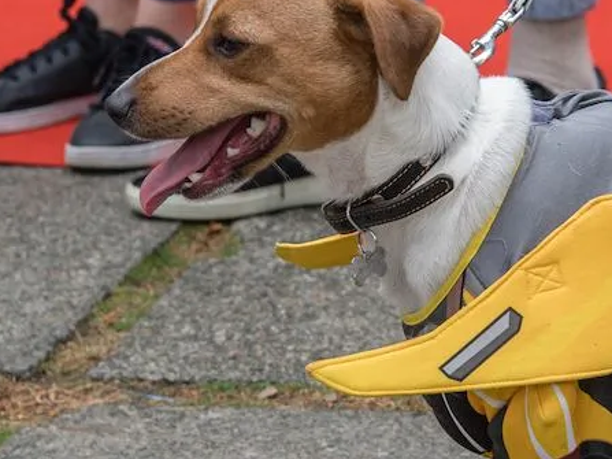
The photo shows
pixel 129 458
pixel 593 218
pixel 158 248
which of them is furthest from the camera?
pixel 158 248

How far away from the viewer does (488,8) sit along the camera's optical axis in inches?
156

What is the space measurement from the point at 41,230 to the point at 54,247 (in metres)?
0.07

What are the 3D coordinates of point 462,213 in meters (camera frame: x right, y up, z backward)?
(0.16, 0.02, -1.92)

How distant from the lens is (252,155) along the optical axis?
2.00m

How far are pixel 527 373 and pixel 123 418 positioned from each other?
88cm

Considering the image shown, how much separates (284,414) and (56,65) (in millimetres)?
1268

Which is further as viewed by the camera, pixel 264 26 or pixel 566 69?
pixel 566 69

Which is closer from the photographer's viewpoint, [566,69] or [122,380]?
[122,380]

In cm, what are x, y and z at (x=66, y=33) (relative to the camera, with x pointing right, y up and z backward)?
(-45, 37, -365)

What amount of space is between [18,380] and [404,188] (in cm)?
97

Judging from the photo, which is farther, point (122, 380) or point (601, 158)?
point (122, 380)

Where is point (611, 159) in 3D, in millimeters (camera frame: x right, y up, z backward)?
(310, 71, -1915)

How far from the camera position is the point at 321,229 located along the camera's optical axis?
315 centimetres

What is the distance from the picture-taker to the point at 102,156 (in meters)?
3.39

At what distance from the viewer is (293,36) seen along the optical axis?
1.95m

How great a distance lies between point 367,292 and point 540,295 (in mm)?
1080

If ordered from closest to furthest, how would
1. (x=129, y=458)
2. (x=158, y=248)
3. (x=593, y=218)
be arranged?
(x=593, y=218) → (x=129, y=458) → (x=158, y=248)

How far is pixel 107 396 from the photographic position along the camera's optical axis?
265 cm

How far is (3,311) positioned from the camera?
293 centimetres

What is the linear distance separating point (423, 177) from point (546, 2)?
1.24m

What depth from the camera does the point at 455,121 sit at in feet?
6.36

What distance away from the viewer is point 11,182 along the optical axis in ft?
11.3
